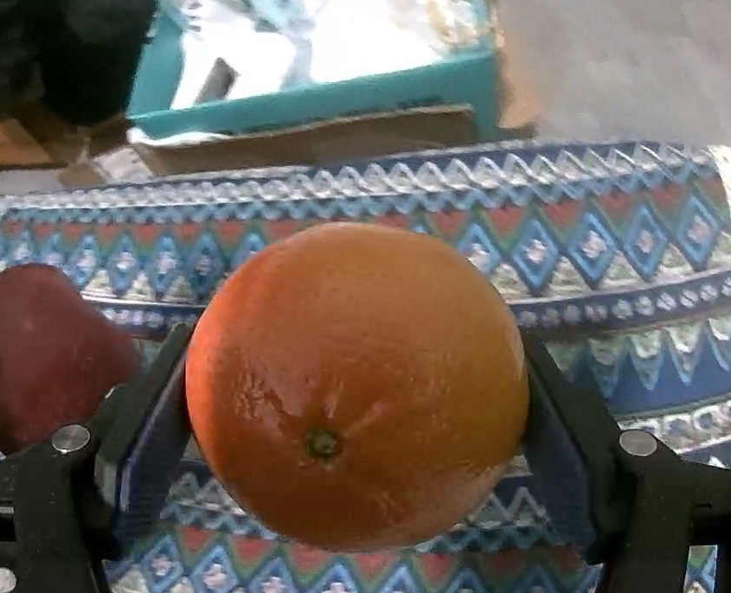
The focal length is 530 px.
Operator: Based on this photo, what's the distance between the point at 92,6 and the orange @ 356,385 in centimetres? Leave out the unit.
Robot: 66.1
